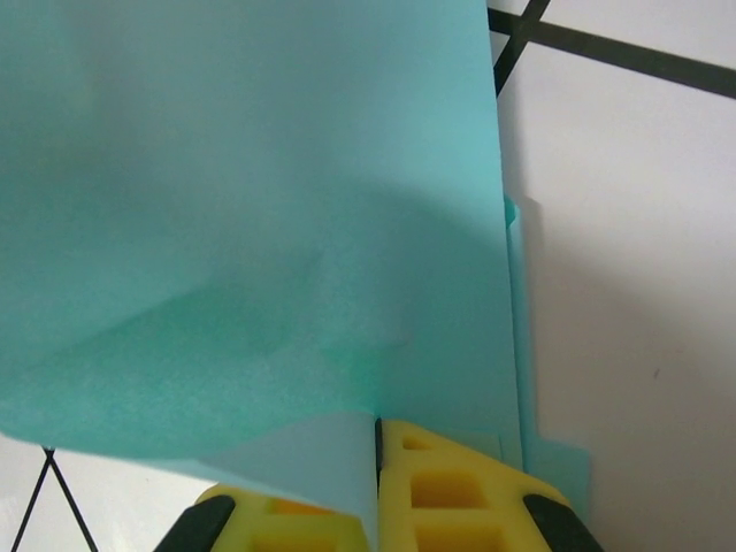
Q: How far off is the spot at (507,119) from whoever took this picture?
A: Approximately 87 millimeters.
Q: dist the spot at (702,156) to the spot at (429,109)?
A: They're about 49 millimeters apart.
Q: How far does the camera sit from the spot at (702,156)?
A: It's roughly 69 millimeters from the lens.
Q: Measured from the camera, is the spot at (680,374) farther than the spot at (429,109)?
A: no
